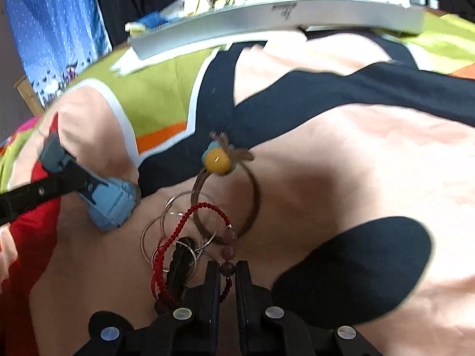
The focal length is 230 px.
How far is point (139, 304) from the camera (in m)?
0.130
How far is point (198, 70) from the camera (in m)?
0.194
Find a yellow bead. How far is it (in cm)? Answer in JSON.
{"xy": [218, 163], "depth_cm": 15.7}
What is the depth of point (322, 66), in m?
0.171
